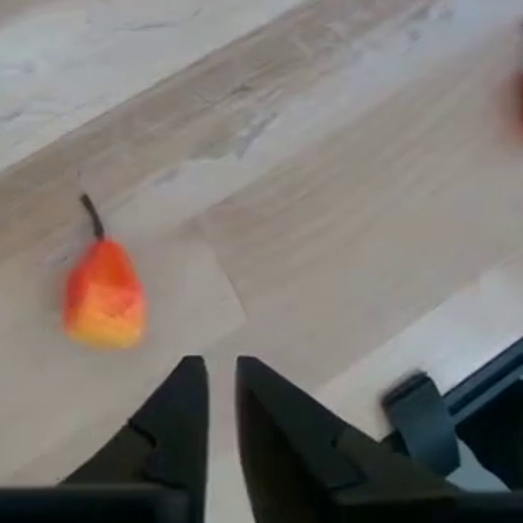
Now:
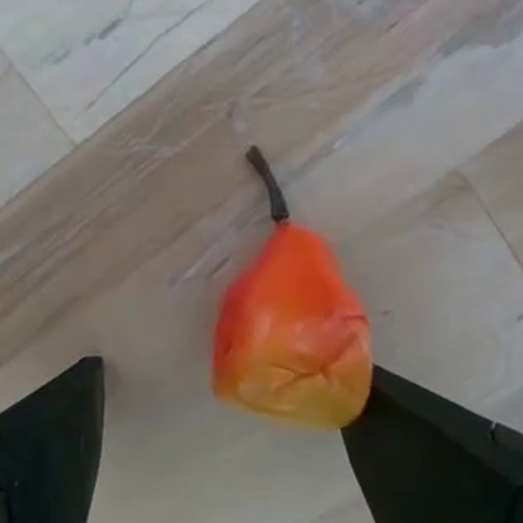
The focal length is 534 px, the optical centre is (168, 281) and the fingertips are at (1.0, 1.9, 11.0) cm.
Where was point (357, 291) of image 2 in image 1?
[139, 278]
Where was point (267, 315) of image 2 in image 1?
[90, 284]
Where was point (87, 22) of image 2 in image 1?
[0, 110]
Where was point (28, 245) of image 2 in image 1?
out of view
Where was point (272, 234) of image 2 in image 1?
[95, 243]
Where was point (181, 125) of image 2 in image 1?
[48, 176]
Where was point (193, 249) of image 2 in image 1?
[49, 247]
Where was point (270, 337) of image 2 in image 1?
[91, 295]
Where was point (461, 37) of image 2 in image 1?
[199, 150]
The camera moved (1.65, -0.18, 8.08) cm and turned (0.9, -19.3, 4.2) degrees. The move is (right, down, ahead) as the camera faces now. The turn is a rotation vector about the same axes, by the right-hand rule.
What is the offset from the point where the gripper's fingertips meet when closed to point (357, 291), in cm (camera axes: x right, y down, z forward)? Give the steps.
Same point in image 1: (139, 278)
Lens distortion: small
With the camera's turn undone = (139, 278) rotated by (-0.9, 19.3, -4.2) degrees = (323, 282)
Disparity in x = 323 - 357 = -34 px
Pixels from centre = 323 - 168 = 155 px
Depth = (focal length * move right - pixels from centre * move ahead) / disparity = (534 * 1.65 - 155 * 8.08) / (-34) = (881.1 - 1252.4) / (-34) = -371.3 / (-34) = 10.9 cm
Right of the camera = (x - centre x) * depth / focal length = (357 - 168) * 10.9 / 534 = 3.9 cm
Down from the camera = (y - centre y) * depth / focal length = (291 - 281) * 10.9 / 534 = 0.2 cm
Offset = (right, down, depth) - fingertips = (3.9, 0.2, 10.9) - (1.0, 1.9, 11.0) = (2.9, -1.7, -0.1) cm
Between the fingers? maybe
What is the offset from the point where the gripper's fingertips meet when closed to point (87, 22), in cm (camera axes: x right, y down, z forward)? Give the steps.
Same point in image 1: (0, 110)
Lens distortion: small
With the camera's turn undone = (0, 110) rotated by (-0.9, 19.3, -4.2) degrees = (174, 133)
Disparity in y = 133 - 22 = 111 px
Pixels from centre = 133 - 281 = -148 px
Depth = (focal length * move down - pixels from centre * move ahead) / disparity = (534 * (-0.18) - (-148) * 8.08) / 111 = (-96.12 - (-1195.84)) / 111 = 1099.72 / 111 = 9.9 cm
Right of the camera = (x - centre x) * depth / focal length = (87 - 168) * 9.9 / 534 = -1.5 cm
Down from the camera = (y - centre y) * depth / focal length = (22 - 281) * 9.9 / 534 = -4.8 cm
Offset = (right, down, depth) - fingertips = (-1.5, -4.8, 9.9) - (1.0, 1.9, 11.0) = (-2.5, -6.7, -1.1) cm
Between the fingers? no
